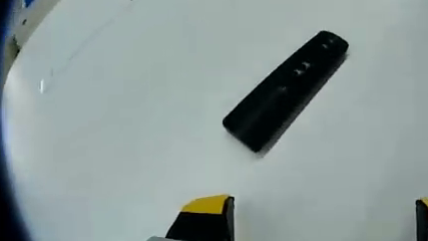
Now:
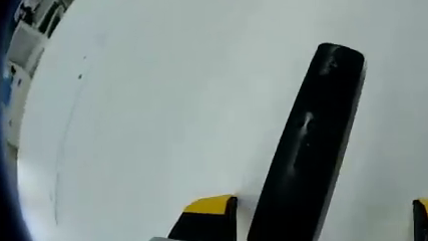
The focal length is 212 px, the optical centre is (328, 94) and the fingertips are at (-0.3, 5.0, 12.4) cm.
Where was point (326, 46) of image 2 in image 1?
[326, 33]
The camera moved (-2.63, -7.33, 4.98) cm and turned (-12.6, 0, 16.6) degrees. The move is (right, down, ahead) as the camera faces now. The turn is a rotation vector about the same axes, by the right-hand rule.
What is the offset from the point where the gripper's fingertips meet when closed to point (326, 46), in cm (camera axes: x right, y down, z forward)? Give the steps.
In image 1: (326, 33)
Lens distortion: small
With the camera's turn undone = (326, 33) rotated by (12.6, 0, -16.6) degrees = (300, -18)
Parallax in y = -18 − 46 = -64 px
Pixels from centre = -18 − 94 = -112 px
Depth = (focal length × move down − pixels from centre × move ahead) / parallax = (212 × (-7.33) − (-112) × 4.98) / (-64) = (-1553.96 − (-557.76)) / (-64) = -996.2 / (-64) = 15.6 cm
Right of the camera = (x − centre x) × depth / focal length = (326 − 328) × 15.6 / 212 = -0.1 cm
Down from the camera = (y − centre y) × depth / focal length = (46 − 94) × 15.6 / 212 = -3.5 cm
Offset = (right, down, depth) − fingertips = (-0.1, -3.5, 15.6) − (-0.3, 5.0, 12.4) = (0.2, -8.5, 3.2) cm
Would the fingertips close on that exact spot? no
